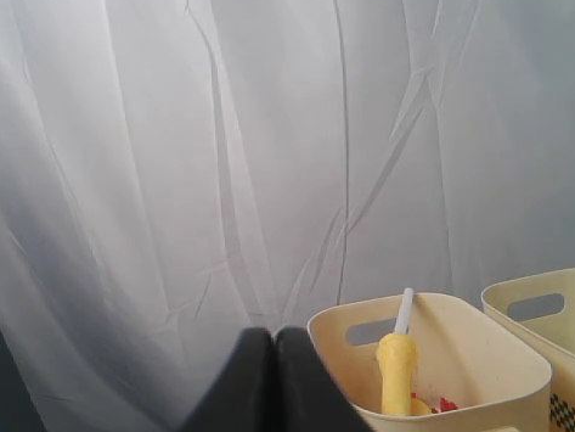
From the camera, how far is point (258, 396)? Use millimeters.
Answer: I'd say 89 mm.
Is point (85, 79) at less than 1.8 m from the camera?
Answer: Yes.
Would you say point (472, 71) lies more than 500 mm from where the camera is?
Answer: Yes.
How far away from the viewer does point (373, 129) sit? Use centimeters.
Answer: Maybe 81 cm.
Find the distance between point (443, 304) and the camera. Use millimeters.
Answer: 693 mm or so.
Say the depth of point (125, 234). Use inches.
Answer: About 32 in from the camera.
